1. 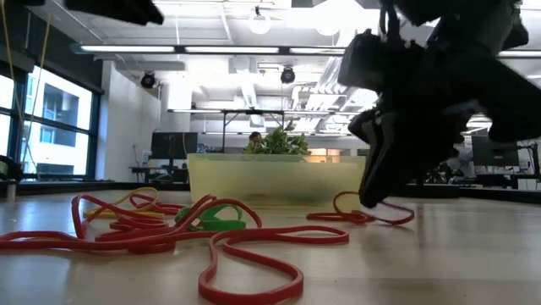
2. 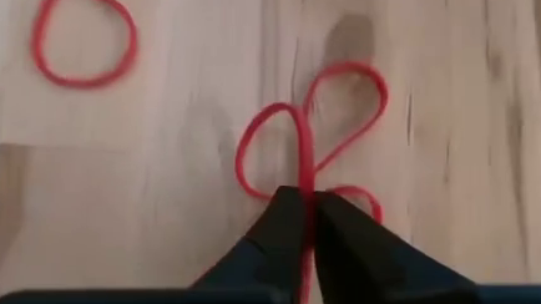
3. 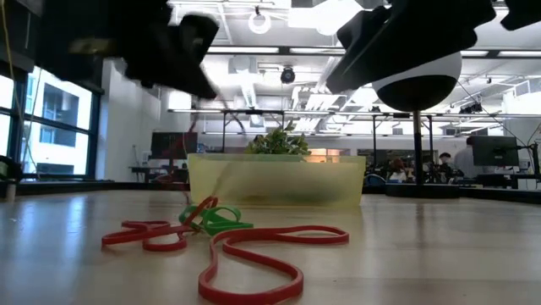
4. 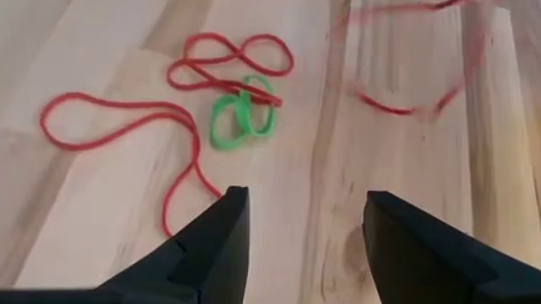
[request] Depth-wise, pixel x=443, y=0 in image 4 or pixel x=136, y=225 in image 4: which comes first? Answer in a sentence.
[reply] It looks like pixel x=136, y=225 in image 4 is nearer.
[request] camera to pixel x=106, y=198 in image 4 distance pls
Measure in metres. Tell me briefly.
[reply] Around 0.200 m.
